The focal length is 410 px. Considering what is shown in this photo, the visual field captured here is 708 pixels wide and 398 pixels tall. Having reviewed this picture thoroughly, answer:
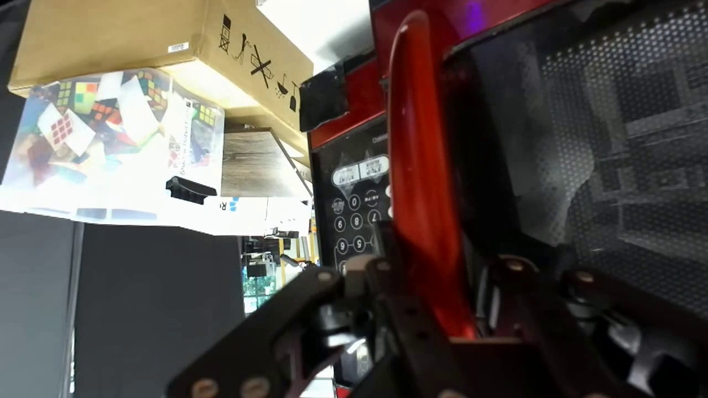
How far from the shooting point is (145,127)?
808 mm

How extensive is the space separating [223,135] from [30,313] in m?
0.77

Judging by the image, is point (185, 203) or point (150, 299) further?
point (150, 299)

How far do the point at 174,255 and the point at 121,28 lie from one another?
2.886 feet

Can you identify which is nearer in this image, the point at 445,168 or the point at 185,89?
the point at 445,168

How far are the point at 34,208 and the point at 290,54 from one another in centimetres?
68.1

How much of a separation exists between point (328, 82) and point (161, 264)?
4.532ft

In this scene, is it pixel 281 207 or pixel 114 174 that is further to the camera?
pixel 281 207

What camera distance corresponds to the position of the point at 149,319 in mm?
1380

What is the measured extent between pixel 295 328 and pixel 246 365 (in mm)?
16

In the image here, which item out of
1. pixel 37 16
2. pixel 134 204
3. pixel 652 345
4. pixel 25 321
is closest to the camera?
pixel 652 345

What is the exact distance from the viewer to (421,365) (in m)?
0.08

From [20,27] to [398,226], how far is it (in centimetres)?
188.6

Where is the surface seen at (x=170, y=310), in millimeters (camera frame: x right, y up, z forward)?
(-658, -395, 1462)

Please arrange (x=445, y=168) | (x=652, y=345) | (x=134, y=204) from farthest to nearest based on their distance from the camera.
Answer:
1. (x=134, y=204)
2. (x=445, y=168)
3. (x=652, y=345)

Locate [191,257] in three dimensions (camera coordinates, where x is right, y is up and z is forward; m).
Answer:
(-0.630, -0.221, 1.580)

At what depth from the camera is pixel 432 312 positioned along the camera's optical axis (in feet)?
0.32

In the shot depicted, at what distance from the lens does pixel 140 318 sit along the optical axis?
135.2cm

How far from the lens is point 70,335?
1173 mm

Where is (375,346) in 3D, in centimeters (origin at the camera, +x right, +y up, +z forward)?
(0.6, -4.0, 11.2)

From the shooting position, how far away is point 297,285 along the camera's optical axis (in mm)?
115

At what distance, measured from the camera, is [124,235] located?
1.35 m

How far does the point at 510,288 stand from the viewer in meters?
0.11
